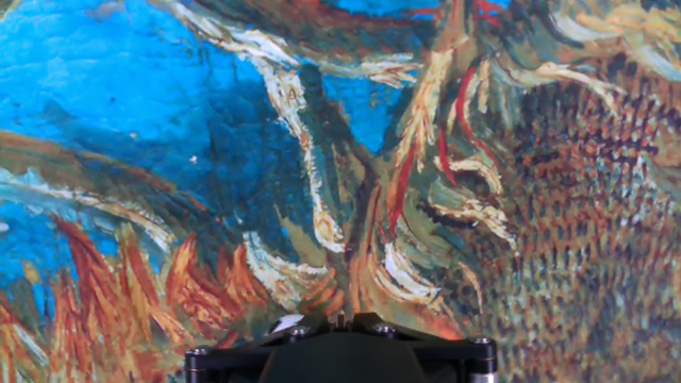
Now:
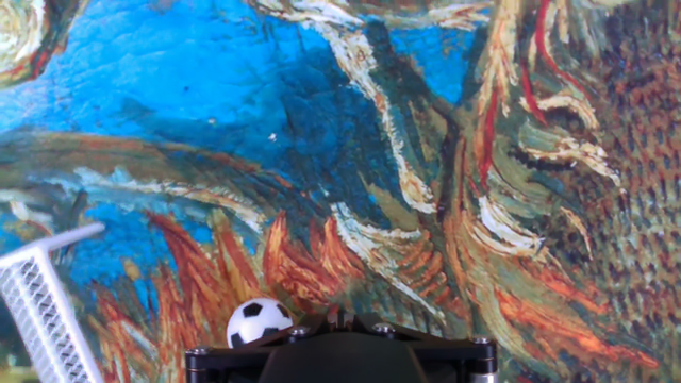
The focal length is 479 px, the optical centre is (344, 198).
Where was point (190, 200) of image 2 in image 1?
[100, 211]
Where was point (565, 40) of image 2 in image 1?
[483, 110]
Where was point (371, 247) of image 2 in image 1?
[277, 278]
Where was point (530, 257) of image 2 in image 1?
[425, 305]
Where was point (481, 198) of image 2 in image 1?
[387, 244]
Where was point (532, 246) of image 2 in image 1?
[428, 294]
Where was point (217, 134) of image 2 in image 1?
[137, 149]
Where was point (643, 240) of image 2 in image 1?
[531, 301]
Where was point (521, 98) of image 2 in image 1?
[436, 157]
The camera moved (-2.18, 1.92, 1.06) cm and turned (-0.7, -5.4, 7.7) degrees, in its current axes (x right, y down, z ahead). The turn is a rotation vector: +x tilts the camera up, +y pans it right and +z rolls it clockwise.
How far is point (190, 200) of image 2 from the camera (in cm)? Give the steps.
Match in image 1: (100, 211)
Lens distortion: small
Without the rotation = (100, 211) rotated by (0.7, 5.4, -7.7) degrees = (158, 233)
Parallax in y = 233 - 200 = 33 px
Pixels from centre = 233 - 198 = 35 px
Depth = (focal length * move down - pixels from centre * move ahead) / parallax = (479 * 1.92 - 35 * 1.06) / 33 = (919.68 - 37.1) / 33 = 882.58 / 33 = 26.7 cm
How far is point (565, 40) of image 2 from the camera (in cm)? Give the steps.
Match in image 1: (483, 110)
Lens distortion: small
Without the rotation = (483, 110) rotated by (0.7, 5.4, -7.7) degrees = (520, 80)
Parallax in x = 520 - 565 = -45 px
Pixels from centre = 520 - 344 = 176 px
Depth = (focal length * move right - pixels from centre * move ahead) / parallax = (479 * (-2.18) - 176 * 1.06) / (-45) = (-1044.22 - 186.56) / (-45) = -1230.78 / (-45) = 27.4 cm
